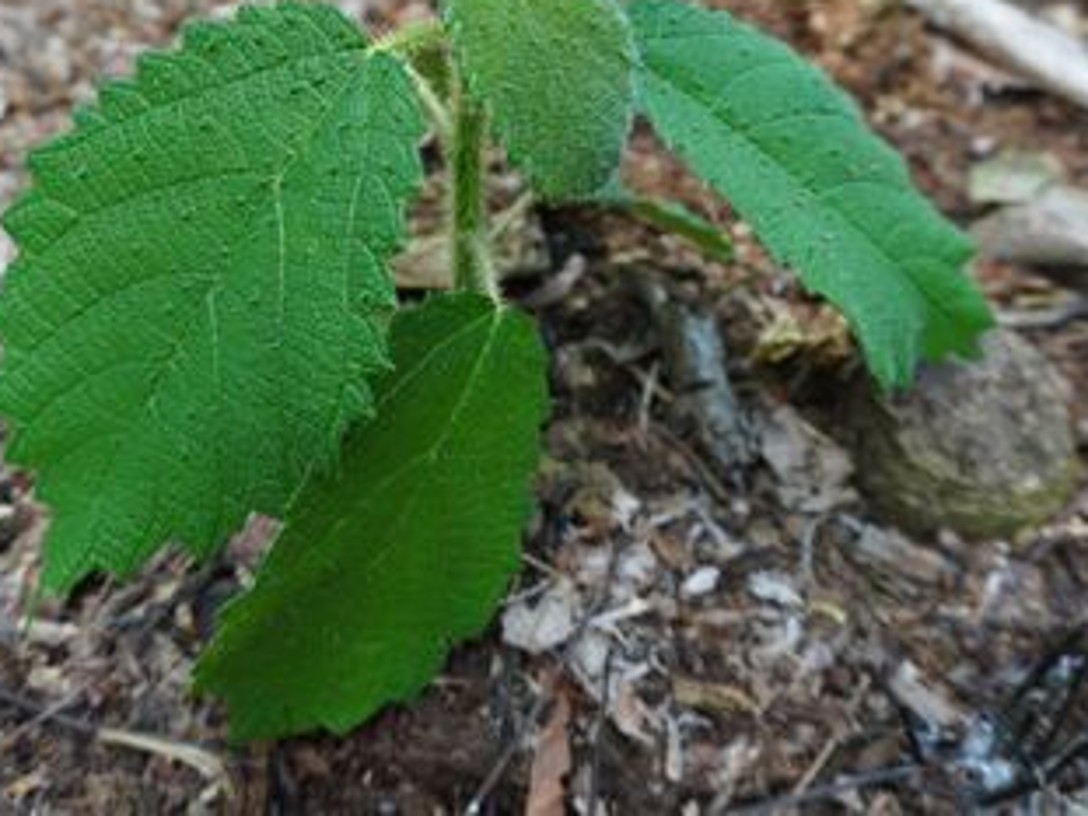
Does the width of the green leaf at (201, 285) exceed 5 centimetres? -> Yep
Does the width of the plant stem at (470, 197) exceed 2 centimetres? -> Nope
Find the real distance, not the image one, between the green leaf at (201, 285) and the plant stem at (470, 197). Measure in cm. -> 7.1
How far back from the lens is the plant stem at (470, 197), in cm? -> 43.2
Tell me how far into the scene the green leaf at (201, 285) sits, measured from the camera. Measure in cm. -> 38.3
